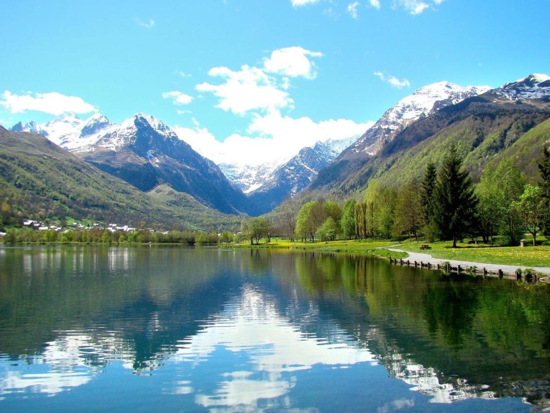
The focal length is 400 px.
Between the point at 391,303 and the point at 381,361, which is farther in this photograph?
the point at 391,303

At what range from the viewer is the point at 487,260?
5282cm

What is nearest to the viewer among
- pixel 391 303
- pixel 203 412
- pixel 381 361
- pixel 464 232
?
pixel 203 412

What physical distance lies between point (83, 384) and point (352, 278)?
3817 centimetres

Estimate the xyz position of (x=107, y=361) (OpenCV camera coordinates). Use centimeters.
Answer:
(-757, 703, 1828)

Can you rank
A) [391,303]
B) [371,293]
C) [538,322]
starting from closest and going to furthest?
[538,322], [391,303], [371,293]

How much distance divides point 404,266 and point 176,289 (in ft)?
122

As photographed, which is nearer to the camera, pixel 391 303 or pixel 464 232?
pixel 391 303

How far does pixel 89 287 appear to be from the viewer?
4311 cm

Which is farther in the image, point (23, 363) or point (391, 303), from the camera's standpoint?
point (391, 303)

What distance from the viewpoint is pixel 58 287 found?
42271 millimetres

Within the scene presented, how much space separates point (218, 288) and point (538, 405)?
1340 inches

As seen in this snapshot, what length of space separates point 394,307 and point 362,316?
397cm

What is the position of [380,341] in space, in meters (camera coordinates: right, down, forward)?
(5.48, 7.00, 20.90)

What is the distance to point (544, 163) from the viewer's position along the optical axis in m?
61.3

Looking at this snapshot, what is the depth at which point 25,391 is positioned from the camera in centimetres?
1477

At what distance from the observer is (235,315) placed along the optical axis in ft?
95.4

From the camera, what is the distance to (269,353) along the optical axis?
19.5 m

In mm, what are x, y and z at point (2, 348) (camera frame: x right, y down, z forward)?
(-13563, 7085, 20143)

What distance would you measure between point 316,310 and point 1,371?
64.7 ft

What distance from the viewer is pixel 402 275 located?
50.8 meters

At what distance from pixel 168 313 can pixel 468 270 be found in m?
37.2

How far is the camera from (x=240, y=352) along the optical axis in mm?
19677
